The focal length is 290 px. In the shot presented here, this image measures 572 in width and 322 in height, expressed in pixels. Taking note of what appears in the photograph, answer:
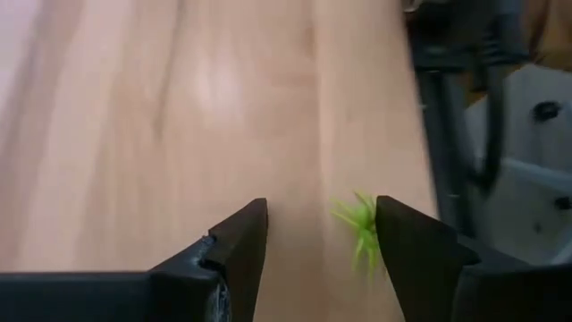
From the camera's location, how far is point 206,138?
11.9cm

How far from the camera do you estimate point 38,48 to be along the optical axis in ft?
0.434

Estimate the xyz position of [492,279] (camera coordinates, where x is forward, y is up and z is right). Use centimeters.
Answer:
(4.9, -2.0, 3.5)

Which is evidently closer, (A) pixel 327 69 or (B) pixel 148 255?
(B) pixel 148 255

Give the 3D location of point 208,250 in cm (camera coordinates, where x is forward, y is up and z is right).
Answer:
(6.6, -2.0, -1.8)

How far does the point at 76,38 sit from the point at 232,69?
76 millimetres

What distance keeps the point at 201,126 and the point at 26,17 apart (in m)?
0.106

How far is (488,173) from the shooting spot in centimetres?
10.1

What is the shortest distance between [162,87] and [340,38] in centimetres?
8.3

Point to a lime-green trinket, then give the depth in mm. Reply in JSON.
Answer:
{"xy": [359, 230], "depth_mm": 108}

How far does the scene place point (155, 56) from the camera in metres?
0.131

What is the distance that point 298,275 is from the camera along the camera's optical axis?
103 millimetres

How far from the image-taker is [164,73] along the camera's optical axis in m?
0.128

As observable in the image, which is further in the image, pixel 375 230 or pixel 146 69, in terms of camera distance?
pixel 146 69

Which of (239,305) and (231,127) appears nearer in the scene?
(239,305)

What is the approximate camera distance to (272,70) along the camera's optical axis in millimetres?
129

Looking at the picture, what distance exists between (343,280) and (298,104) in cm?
7.2

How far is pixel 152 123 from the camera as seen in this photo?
0.121m
